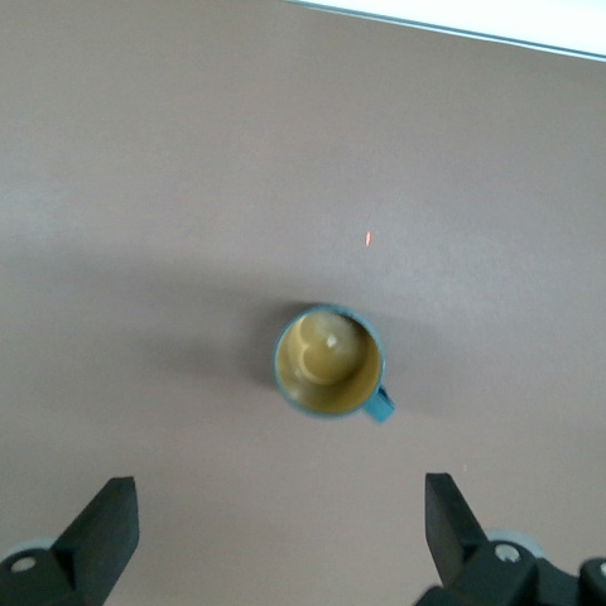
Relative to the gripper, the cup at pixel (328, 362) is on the right.
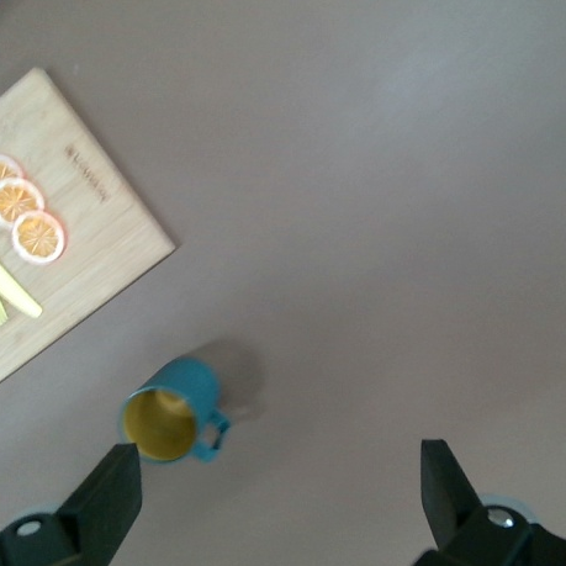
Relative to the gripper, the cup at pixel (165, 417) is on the left.
